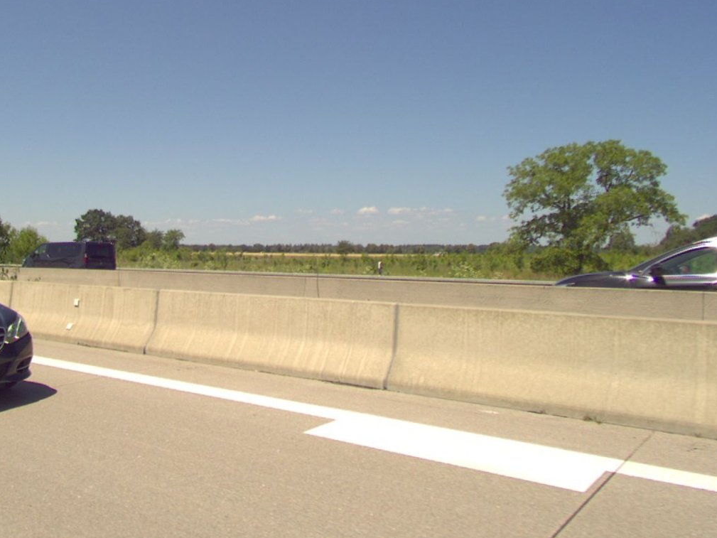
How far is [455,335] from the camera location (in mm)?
7006

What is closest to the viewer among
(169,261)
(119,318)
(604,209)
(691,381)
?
(691,381)

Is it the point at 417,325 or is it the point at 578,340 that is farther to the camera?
the point at 417,325

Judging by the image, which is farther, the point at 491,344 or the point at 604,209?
the point at 604,209

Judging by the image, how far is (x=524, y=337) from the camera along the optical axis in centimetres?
669

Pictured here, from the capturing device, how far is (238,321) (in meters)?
8.33

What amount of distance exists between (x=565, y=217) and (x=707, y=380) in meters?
58.6

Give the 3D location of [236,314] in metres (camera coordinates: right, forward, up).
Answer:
(-1.46, 8.39, -0.53)

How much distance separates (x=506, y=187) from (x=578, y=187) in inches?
215

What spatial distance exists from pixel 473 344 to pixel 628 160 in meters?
54.8

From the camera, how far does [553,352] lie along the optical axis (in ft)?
21.4

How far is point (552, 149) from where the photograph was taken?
59954 mm

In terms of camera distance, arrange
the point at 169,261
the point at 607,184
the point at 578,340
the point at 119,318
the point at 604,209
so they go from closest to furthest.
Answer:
1. the point at 578,340
2. the point at 119,318
3. the point at 169,261
4. the point at 604,209
5. the point at 607,184

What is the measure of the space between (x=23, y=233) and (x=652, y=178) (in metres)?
47.4

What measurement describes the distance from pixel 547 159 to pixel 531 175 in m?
1.71

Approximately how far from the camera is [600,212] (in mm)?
58478

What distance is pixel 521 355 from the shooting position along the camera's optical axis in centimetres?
667

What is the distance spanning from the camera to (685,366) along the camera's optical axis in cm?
608

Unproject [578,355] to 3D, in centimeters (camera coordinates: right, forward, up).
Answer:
(181, 647, -70)

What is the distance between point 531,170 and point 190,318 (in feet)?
176

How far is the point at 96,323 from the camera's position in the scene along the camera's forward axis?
958cm

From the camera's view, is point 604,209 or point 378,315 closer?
point 378,315

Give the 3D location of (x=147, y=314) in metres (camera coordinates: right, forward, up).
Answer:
(-2.80, 9.12, -0.60)
